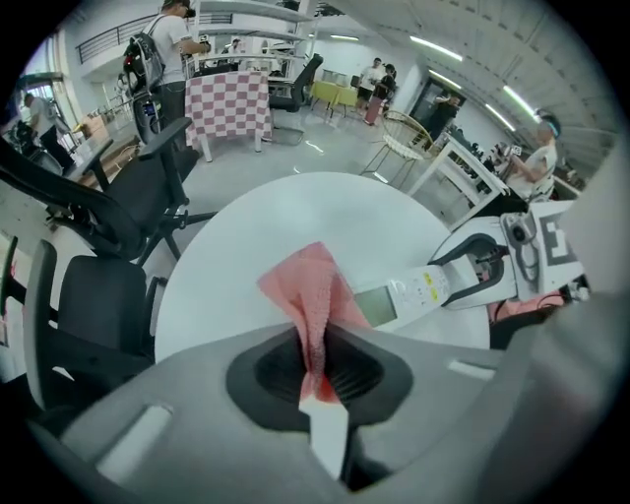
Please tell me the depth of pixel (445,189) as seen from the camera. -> 80.2 inches
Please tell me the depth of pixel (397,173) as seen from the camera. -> 68.9 inches
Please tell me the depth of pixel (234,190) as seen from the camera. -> 42.0 inches
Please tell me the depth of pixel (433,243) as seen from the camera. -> 8.8 inches
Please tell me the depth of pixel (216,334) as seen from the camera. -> 4.0 inches
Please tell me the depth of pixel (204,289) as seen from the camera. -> 4.5 inches
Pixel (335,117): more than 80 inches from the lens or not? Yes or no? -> yes
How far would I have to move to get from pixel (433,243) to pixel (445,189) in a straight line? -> 117.8 inches
